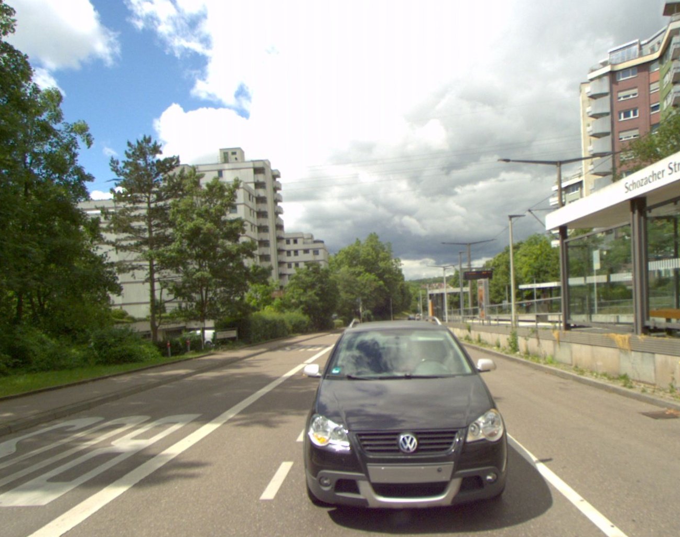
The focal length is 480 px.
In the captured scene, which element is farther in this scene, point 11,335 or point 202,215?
point 202,215

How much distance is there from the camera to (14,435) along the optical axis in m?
7.35

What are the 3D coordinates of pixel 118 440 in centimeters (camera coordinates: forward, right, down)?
(709, -327, 257)

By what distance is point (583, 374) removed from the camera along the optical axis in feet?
34.0

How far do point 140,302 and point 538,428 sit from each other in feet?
210

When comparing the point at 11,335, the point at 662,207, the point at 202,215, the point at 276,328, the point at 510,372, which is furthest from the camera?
the point at 276,328

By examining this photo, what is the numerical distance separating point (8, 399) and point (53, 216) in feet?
59.7

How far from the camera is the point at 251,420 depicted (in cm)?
795

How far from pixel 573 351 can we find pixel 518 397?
136 inches

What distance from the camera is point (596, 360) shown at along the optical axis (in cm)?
1008

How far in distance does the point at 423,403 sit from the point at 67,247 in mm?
21363

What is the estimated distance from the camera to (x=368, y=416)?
3.74 m

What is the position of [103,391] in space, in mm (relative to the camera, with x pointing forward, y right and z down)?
(11506, -5602, 2980)

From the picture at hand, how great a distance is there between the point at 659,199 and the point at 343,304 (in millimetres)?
54999

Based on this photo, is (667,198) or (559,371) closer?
(667,198)

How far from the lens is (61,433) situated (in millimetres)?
7769

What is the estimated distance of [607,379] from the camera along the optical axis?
9.45 metres

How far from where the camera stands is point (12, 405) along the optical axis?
992 centimetres

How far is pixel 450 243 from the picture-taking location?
5544cm

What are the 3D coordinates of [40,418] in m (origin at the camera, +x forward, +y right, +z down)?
(8.37, -5.15, 2.62)

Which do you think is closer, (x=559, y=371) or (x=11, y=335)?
(x=559, y=371)

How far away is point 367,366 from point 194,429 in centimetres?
364

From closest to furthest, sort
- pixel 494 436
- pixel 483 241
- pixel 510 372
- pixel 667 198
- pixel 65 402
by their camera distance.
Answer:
pixel 494 436 → pixel 667 198 → pixel 65 402 → pixel 510 372 → pixel 483 241
